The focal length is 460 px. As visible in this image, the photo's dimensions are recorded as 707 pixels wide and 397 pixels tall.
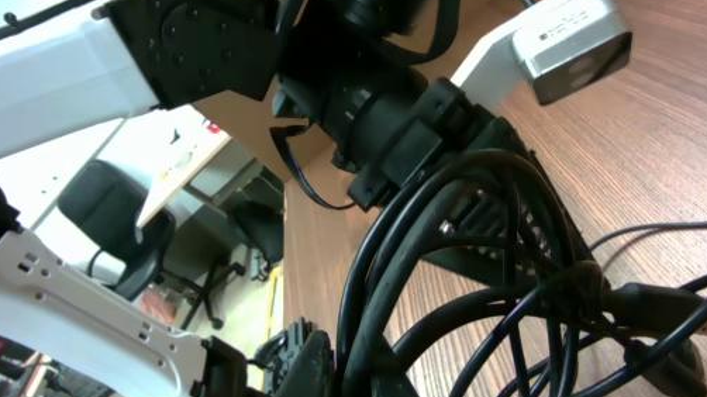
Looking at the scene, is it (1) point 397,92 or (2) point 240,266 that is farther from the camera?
(2) point 240,266

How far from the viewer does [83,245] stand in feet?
9.60

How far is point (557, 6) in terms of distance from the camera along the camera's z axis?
0.19 m

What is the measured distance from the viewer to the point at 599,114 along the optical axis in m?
0.47

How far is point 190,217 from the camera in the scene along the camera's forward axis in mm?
2808

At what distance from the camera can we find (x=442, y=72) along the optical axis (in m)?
0.75

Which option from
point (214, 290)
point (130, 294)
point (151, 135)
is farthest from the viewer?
point (214, 290)

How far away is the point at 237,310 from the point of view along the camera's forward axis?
2.50 metres

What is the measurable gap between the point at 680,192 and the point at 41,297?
0.49m

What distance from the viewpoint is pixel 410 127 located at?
0.617ft

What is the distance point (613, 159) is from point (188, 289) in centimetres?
283.4

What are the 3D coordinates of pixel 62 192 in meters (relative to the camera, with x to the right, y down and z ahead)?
(-1.717, -0.038, 2.662)

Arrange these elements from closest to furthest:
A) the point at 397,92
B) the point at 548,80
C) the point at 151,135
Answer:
the point at 548,80 → the point at 397,92 → the point at 151,135

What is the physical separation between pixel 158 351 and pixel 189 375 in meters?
0.04

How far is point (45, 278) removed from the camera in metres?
0.33

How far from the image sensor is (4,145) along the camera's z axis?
0.804 feet

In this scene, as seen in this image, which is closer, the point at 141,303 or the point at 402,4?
the point at 402,4

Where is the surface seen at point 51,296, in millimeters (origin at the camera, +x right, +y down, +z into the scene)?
(-219, 71, 328)

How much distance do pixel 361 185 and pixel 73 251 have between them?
10.811ft

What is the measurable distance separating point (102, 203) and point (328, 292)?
2442 millimetres

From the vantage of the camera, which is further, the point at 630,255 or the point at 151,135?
the point at 151,135

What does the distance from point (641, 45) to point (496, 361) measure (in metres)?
0.36

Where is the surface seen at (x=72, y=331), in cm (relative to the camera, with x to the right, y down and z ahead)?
(-20.7, 9.8, 33.5)
